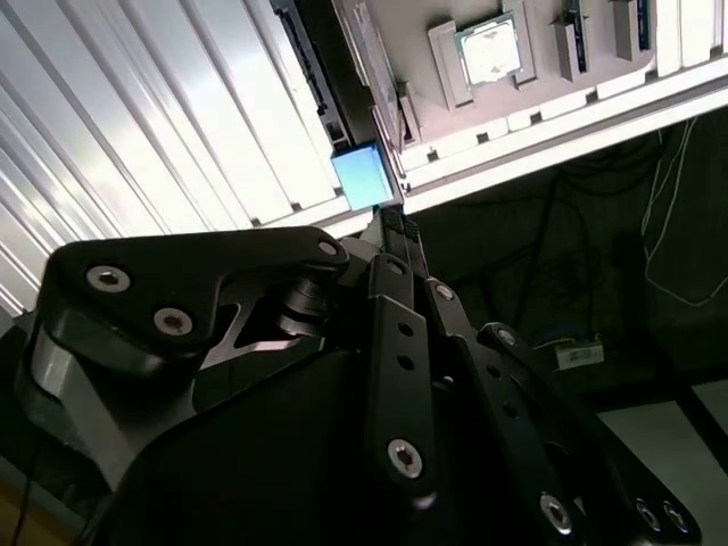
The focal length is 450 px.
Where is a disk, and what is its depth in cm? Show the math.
Position in the image: (362, 178)
Edges: (353, 149), (372, 206)
Span in pixels = √((372 − 353)² + (206 − 149)²) = 60 px
Real span ≈ 2.6 cm
Distance = focal length × real span ÷ span in pixels = 450 × 2.6 ÷ 60 = 19.5 cm
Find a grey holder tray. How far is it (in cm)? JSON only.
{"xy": [546, 96], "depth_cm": 31.4}
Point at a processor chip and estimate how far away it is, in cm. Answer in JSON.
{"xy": [491, 51], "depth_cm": 29.0}
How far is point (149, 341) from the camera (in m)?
0.067
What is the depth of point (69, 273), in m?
0.069
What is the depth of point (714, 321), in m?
1.456
